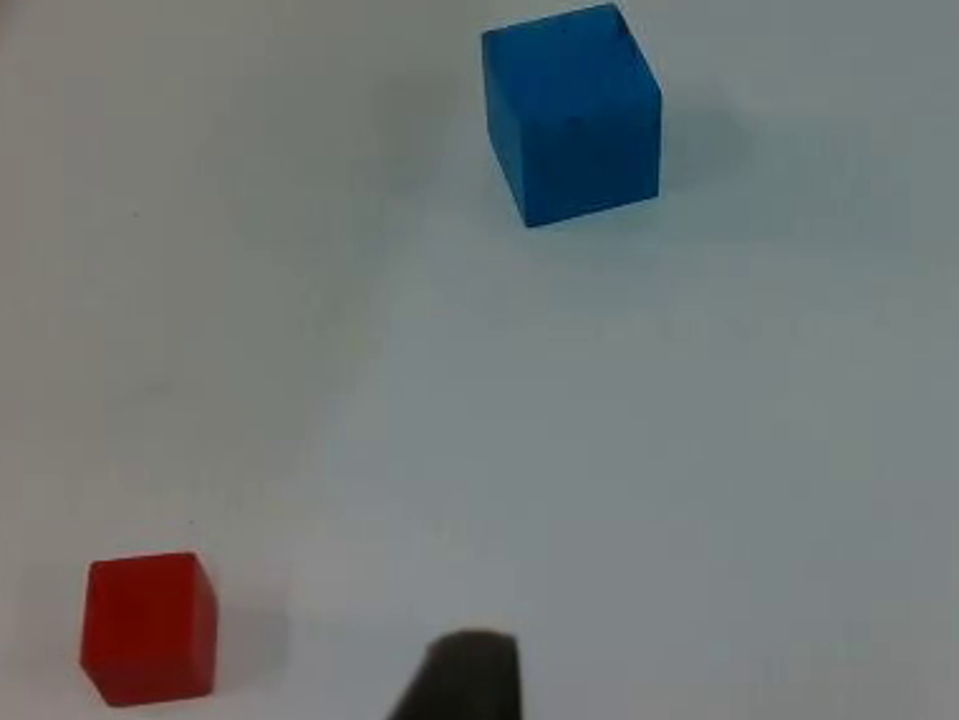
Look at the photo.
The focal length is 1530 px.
Operator: Please state which is smaller in reality, the small red cube located at (152, 605) or the large blue cube located at (574, 94).
Robot: the small red cube
Operator: which way does the small red cube located at (152, 605) need to move to get to the large blue cube located at (574, 94)? left or right?
Robot: right
Operator: Direction in the image for moving the small red cube located at (152, 605) to the large blue cube located at (574, 94)? Answer up or down.
Robot: up
